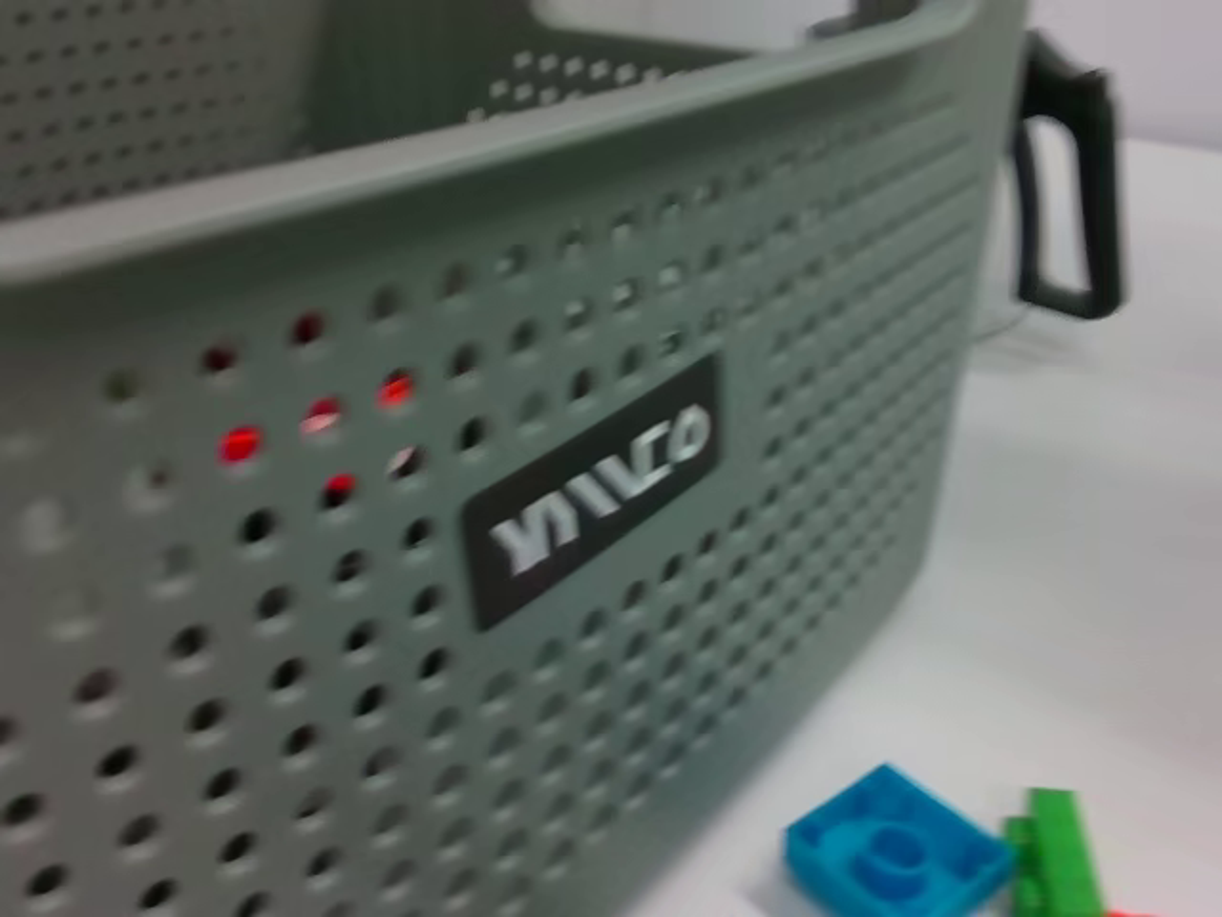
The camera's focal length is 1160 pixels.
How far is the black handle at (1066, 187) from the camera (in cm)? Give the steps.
Real size ≈ 9.6 cm
Edge pixels: (1061, 57), (1072, 316)
Size in pixels = √((1072 − 1061)² + (316 − 57)²) = 259 px
Depth = focal length × real size ÷ size in pixels = 1160 × 9.6 ÷ 259 = 43.0 cm
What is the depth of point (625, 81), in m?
0.366
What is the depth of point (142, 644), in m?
0.123
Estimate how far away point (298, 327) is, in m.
0.125
